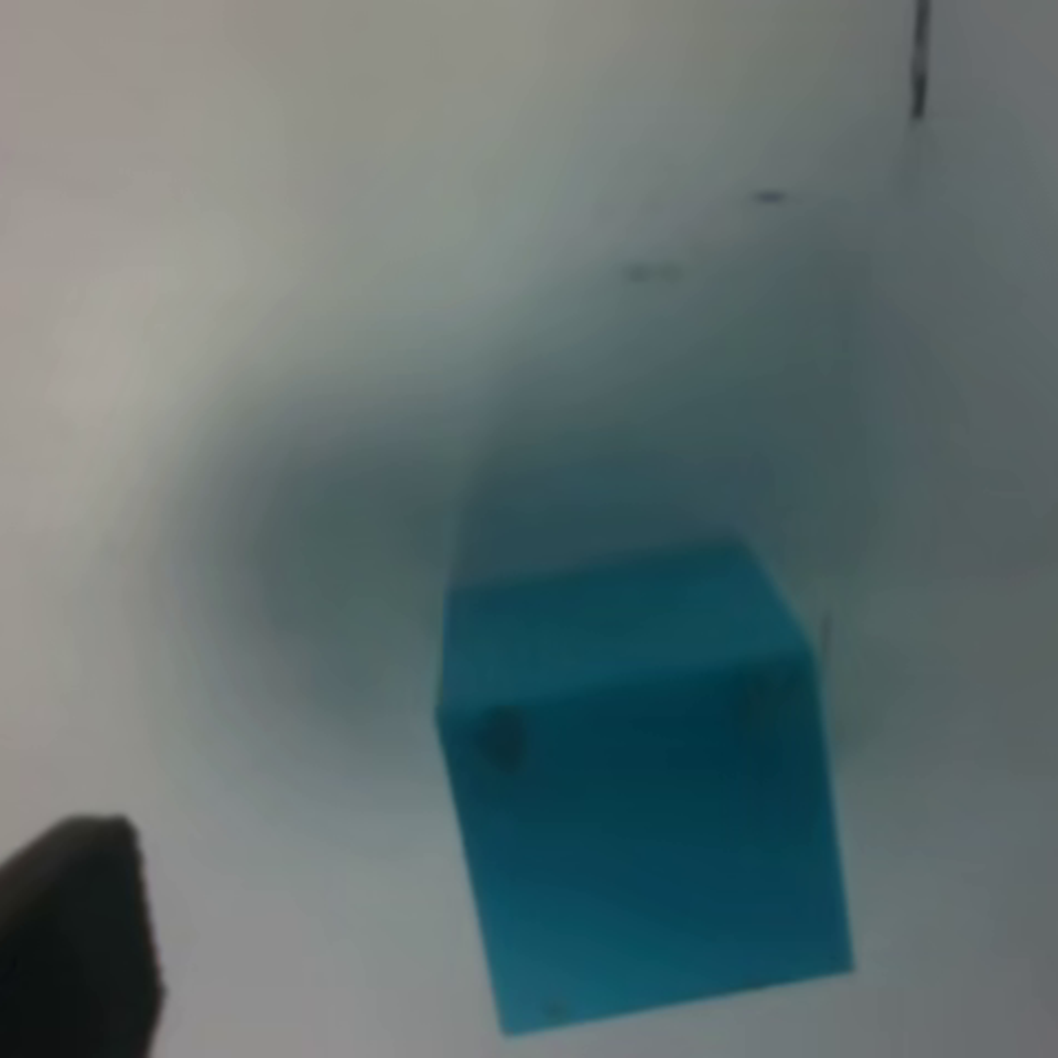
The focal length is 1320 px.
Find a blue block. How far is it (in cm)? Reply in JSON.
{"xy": [631, 728], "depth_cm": 13.8}
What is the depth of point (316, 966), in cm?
18.1
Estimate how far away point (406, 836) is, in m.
0.18
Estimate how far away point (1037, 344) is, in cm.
16.8
